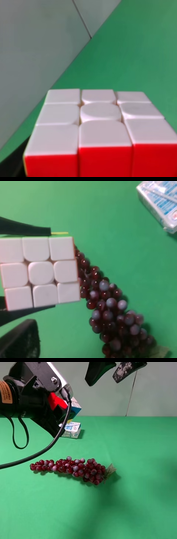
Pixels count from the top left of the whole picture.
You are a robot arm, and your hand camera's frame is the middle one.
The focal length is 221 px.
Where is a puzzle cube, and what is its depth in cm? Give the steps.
Location: (38, 271)
Edge pixels: (33, 237), (43, 306)
Apparent size = √((43 − 33)² + (306 − 237)²) = 70 px
True size ≈ 5.6 cm
Depth = focal length × true size / apparent size = 221 × 5.6 / 70 = 17.7 cm
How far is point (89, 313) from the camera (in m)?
0.437
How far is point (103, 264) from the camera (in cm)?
45.0
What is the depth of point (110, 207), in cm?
46.6
